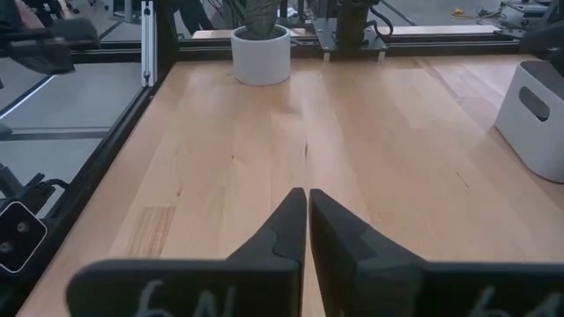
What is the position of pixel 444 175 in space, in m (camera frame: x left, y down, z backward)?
(-0.182, 0.020, -0.313)

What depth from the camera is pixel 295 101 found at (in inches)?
17.29

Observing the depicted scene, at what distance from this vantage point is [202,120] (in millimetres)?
405

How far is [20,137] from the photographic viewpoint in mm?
1737

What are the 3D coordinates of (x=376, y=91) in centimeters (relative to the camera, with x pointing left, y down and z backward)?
(-15.6, -10.9, -46.2)

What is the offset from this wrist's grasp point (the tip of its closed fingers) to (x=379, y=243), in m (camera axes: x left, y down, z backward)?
(-0.012, 0.001, 0.045)

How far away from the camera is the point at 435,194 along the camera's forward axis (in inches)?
11.50

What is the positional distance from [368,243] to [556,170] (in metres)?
0.35

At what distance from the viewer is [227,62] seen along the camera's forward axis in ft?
1.83

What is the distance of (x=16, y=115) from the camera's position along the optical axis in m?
1.94

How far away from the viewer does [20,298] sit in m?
0.22

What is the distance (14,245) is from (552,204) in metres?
0.48

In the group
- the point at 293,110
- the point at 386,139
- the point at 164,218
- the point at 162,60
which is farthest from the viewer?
the point at 162,60

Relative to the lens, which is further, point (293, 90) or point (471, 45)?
point (471, 45)

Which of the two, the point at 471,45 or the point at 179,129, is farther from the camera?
the point at 471,45

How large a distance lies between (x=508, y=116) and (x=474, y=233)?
0.19 metres

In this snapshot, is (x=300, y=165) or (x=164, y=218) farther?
(x=300, y=165)

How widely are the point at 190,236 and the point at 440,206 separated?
9.56 inches

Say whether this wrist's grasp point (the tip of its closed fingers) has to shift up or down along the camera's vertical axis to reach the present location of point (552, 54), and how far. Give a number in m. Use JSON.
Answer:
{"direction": "up", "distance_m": 0.117}

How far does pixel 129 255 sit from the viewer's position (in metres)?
0.24

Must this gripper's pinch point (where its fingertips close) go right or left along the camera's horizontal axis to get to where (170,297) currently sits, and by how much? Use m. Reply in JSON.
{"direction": "left", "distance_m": 0.024}

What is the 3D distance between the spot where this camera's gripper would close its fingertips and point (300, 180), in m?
0.20

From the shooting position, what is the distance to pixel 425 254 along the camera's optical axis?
241mm

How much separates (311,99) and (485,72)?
0.34 meters

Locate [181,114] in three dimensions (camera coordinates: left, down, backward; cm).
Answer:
(14.6, -6.5, -41.8)

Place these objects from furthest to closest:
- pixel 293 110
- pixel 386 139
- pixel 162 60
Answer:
pixel 162 60 > pixel 293 110 > pixel 386 139

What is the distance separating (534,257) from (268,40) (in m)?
0.41
